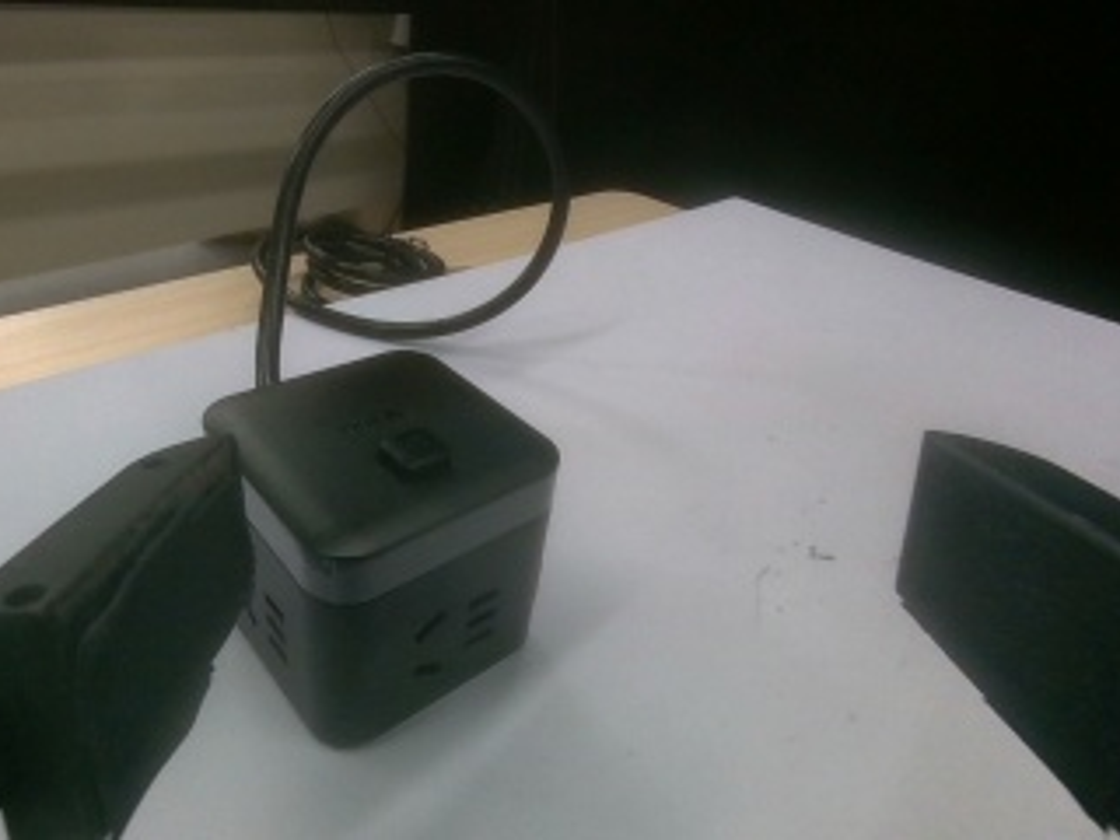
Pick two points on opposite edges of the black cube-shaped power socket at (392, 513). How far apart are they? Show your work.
Actual size ≈ 7.7 cm
Edges: (352, 366), (441, 694)
Size in pixels = √((441 - 352)² + (694 - 366)²) = 340 px
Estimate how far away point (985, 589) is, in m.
0.082
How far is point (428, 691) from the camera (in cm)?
16.9
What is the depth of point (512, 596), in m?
0.173
